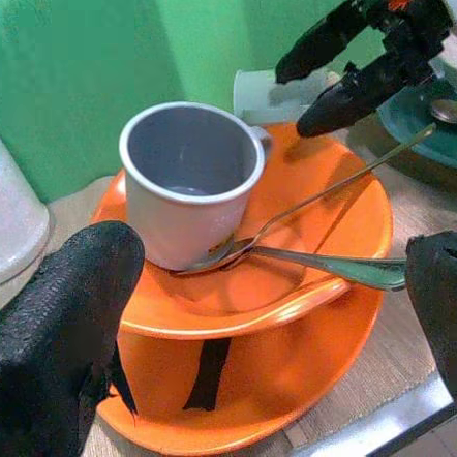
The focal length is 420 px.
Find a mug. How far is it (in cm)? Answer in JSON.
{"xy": [186, 181], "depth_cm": 29.3}
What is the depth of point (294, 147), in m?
0.30
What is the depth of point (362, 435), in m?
0.20
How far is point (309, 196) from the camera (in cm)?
28.6
